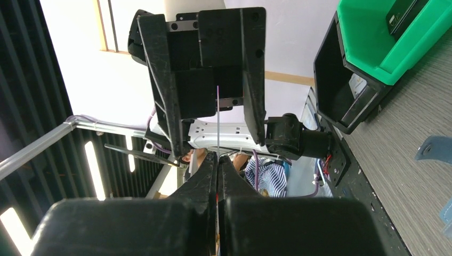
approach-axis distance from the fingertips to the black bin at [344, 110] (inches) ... 8.6
